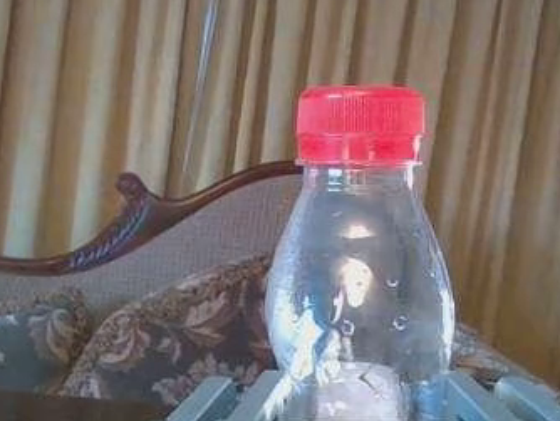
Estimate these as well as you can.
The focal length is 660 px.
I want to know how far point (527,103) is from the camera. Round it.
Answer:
244 cm
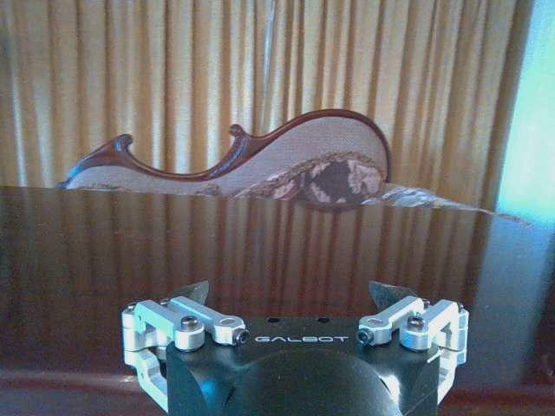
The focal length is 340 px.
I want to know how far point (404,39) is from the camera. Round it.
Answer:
216 cm
